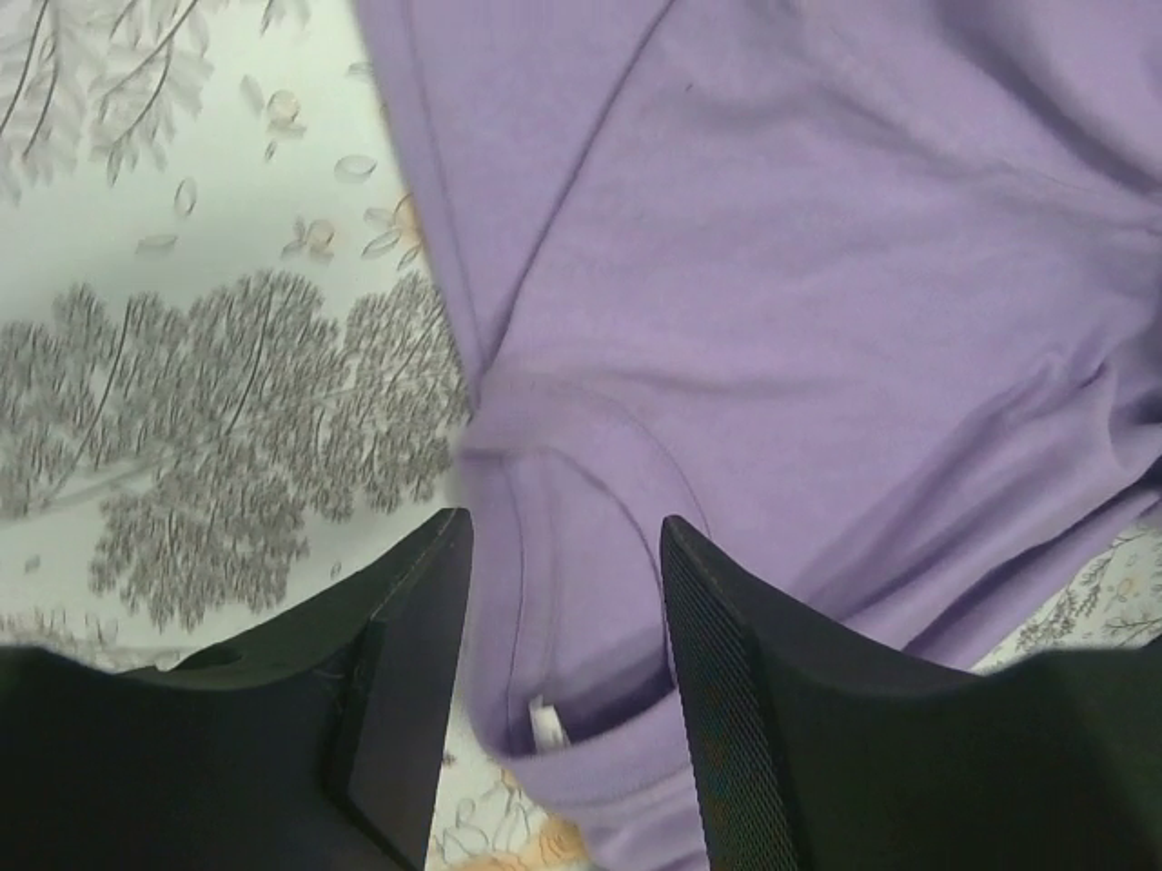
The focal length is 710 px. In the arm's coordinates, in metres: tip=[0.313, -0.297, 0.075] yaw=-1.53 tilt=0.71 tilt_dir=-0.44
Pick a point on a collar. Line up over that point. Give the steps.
Collar: pixel (547, 438)
Spot straight below the gripper: (491, 461)
Gap right in the picture ≈ 0.015 m
Gap up in the picture ≈ 0.005 m
Picture right, in the arm's axes = (cos(yaw), sin(yaw)) = (cos(-1.53), sin(-1.53)) = (0.041, -0.999)
Picture up, in the arm's axes = (-sin(yaw), cos(yaw)) = (0.999, 0.041)
Move = gap right · picture right + gap up · picture up = 0.015 · (0.041, -0.999) + 0.005 · (0.999, 0.041) = (0.006, -0.015) m
New position = tip + move = (0.313, -0.297) + (0.006, -0.015) = (0.319, -0.312) m
Length of the move = √(0.006² + (-0.015)²) = 0.016 m
Already lined up (within 0.02 m)? 0.016 < 0.02, so yes
